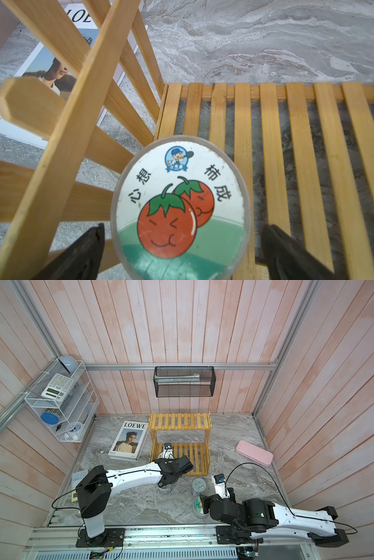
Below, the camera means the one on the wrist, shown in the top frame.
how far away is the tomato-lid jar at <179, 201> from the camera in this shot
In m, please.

0.094 metres.

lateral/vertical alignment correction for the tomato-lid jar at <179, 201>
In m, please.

Left: 0.001 metres; up: 0.014 metres.

